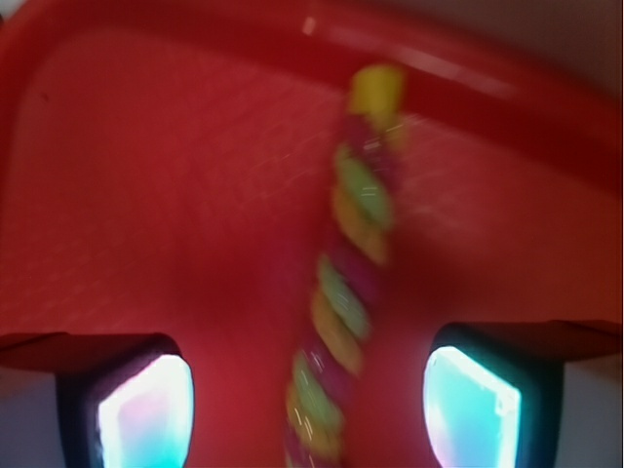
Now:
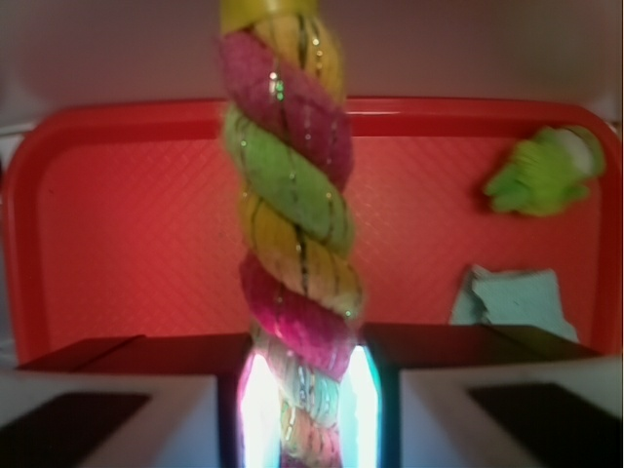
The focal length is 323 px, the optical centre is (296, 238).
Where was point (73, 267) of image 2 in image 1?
[78, 220]
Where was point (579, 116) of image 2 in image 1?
out of view
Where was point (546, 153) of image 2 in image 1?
out of view
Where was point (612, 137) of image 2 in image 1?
out of view
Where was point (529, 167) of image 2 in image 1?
out of view
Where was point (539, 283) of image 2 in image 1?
out of view
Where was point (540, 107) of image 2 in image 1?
out of view
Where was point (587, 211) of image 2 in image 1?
out of view
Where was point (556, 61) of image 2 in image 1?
out of view
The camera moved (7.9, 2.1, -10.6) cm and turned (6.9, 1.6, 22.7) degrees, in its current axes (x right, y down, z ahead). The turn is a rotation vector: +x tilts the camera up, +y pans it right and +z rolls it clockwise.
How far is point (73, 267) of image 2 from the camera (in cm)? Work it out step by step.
Match in image 1: (78, 220)
Lens distortion: too large to triangulate
Depth by eye ≈ 22.4 cm
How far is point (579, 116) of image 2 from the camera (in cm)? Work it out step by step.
Match in image 1: out of view, so can't triangulate
Depth by eye ≈ 19.2 cm
